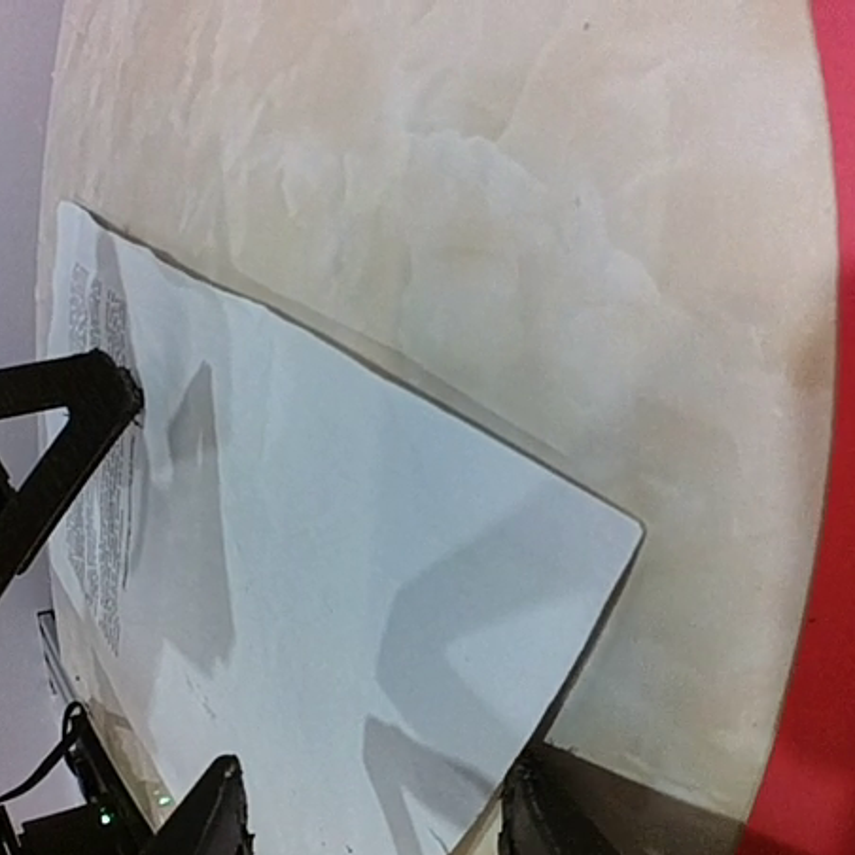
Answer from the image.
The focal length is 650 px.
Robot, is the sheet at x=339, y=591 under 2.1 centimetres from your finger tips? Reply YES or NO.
NO
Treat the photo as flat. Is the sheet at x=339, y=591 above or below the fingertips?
above
